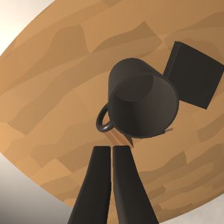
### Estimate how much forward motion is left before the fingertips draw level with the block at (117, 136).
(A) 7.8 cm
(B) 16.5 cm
(B)

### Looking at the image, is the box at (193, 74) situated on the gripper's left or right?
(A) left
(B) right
(B)

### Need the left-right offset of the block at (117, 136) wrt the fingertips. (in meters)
Right: 0.012 m

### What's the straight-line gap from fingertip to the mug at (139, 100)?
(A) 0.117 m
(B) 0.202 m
(B)

